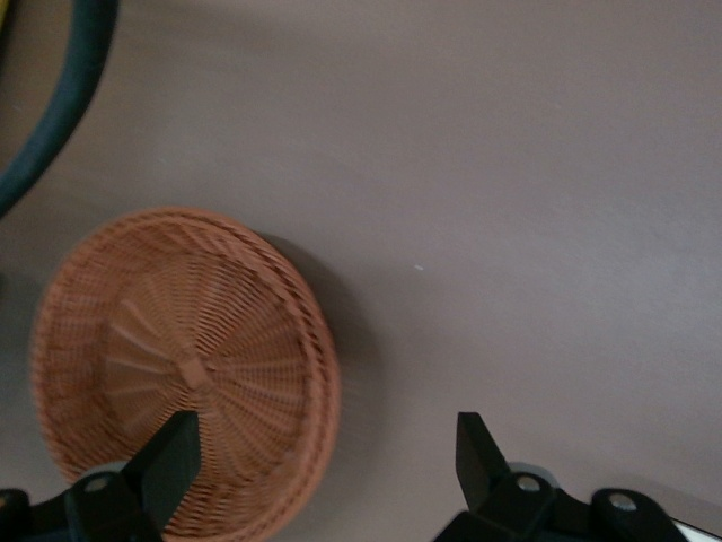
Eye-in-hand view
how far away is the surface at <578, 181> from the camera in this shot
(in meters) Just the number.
0.338
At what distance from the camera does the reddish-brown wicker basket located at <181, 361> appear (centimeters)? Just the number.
40.5
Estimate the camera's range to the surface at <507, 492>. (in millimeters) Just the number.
101
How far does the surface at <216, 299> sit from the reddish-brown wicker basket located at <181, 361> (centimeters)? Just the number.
7.0
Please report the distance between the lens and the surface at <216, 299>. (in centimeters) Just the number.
39.5
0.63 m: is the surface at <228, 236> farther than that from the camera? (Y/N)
N
